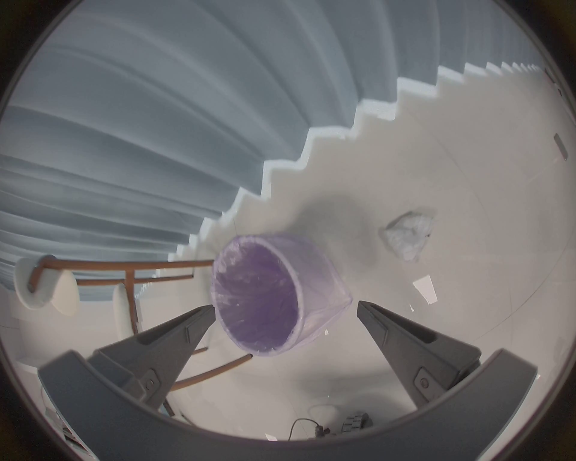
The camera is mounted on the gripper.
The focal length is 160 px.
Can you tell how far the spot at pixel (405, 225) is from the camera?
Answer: 310 mm from the camera.
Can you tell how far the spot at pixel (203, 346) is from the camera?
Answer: 688 mm from the camera.
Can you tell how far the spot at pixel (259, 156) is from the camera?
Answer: 520 mm from the camera.
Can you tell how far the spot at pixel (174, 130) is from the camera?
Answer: 277 mm from the camera.
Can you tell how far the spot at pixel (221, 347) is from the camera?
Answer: 608 mm from the camera.
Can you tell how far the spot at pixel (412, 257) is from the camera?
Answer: 274 mm from the camera.
